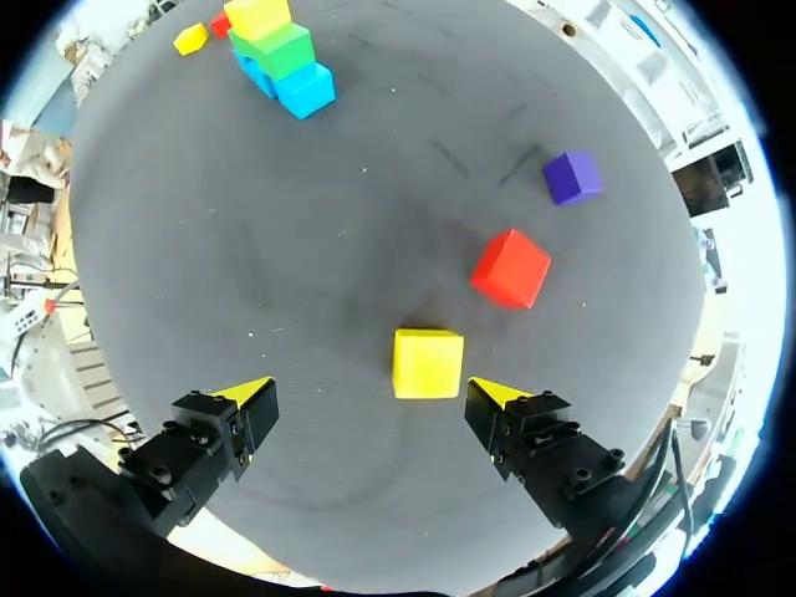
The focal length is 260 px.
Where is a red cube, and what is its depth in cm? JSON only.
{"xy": [510, 273], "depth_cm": 11.8}
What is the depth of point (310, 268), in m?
0.147
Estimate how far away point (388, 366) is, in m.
0.146
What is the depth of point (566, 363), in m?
0.151
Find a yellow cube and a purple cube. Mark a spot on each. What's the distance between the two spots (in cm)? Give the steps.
Yellow cube: at (427, 355), depth ≈ 11.5 cm
Purple cube: at (570, 174), depth ≈ 12.7 cm
Gap across the image ≈ 14.7 cm
Depth gap = 12.7 - 11.5 = 1.2 cm
Distance = √(gap across the image² + depth gap²) = √(14.7² + 1.2²) = 14.7 cm
